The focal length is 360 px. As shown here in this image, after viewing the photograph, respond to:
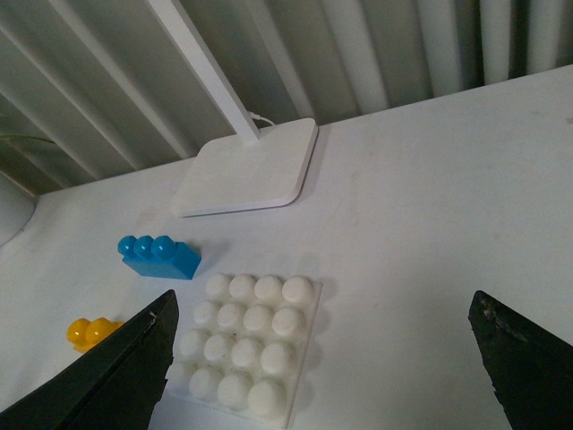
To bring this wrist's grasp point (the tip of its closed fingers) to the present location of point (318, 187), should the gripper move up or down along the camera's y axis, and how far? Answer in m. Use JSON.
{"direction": "up", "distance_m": 0.062}

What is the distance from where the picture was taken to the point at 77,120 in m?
0.675

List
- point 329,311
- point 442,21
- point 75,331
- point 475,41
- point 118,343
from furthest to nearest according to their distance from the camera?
1. point 475,41
2. point 442,21
3. point 75,331
4. point 329,311
5. point 118,343

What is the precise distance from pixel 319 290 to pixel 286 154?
8.50 inches

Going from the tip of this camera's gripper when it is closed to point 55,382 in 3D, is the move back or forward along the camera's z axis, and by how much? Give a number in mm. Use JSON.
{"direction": "back", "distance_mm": 36}

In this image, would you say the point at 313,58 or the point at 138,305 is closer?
the point at 138,305

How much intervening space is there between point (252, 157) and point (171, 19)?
0.199 meters

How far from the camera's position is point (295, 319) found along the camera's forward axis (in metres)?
0.309

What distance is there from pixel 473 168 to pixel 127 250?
1.303 ft

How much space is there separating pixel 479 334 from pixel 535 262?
8.98 inches

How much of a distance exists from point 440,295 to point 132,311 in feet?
1.164

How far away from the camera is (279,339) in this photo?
311 mm

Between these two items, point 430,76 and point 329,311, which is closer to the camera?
point 329,311

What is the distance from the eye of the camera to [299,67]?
51.1 centimetres

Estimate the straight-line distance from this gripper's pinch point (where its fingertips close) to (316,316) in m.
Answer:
0.236

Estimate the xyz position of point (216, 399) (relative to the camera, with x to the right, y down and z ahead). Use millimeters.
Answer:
(-59, 151, 296)

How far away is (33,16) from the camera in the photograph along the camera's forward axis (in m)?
0.532

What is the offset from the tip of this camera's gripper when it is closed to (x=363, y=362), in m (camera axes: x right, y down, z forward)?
(0.053, 0.091, 0.181)

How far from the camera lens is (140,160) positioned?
72.2cm

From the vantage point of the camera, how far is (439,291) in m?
0.292

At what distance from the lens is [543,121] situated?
359 mm

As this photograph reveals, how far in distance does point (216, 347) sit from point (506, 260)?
25.7 centimetres

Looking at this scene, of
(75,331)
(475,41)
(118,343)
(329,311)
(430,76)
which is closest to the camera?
(118,343)

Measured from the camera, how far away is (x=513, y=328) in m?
0.082

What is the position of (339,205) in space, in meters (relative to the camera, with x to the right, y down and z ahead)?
(0.060, -0.016, 0.406)

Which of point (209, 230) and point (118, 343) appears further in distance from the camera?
point (209, 230)

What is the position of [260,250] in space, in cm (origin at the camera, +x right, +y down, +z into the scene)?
(-3.0, 3.6, 41.3)
